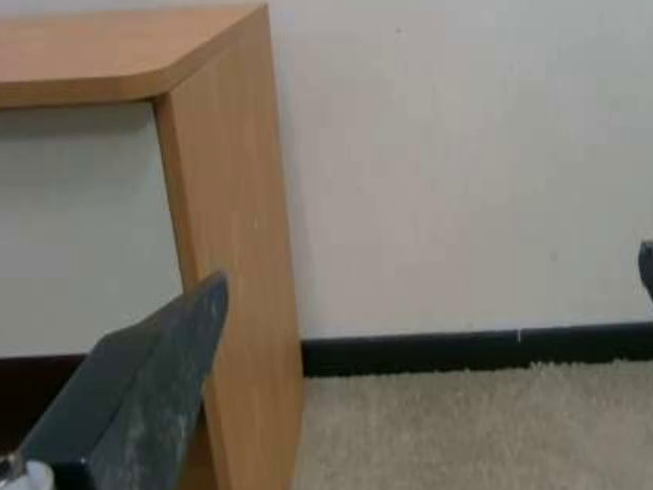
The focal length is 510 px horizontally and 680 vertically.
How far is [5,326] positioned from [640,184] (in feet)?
2.628

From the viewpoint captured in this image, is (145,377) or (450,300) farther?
(450,300)

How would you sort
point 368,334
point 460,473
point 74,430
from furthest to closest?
point 368,334 → point 460,473 → point 74,430

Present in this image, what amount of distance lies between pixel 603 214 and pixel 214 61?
61.2 cm

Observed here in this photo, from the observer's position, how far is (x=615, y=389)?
29.87 inches

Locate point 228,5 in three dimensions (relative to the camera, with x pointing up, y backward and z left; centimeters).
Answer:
(23.1, -66.8, 12.4)

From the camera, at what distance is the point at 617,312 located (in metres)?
0.806

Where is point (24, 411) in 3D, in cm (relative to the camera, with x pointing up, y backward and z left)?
(-16.9, -75.5, 40.5)

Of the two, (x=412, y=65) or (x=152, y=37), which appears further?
(x=412, y=65)

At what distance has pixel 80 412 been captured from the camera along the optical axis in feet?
0.293

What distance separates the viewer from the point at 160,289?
42.4 cm

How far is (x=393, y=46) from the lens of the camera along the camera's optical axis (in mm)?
691

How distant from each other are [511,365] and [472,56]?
39.4cm

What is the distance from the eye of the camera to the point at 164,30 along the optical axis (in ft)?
1.700

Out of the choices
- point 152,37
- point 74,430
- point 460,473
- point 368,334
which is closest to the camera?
point 74,430

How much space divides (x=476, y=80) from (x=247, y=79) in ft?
1.094

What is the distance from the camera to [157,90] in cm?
35.5

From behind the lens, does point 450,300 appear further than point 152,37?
Yes

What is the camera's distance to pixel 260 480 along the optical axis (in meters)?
0.564

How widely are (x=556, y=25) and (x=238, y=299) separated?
0.505 m

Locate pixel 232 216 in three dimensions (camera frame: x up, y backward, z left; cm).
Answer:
(2.0, -48.8, 8.5)

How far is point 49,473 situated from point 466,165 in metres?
0.715

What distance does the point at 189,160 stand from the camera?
39.5 centimetres
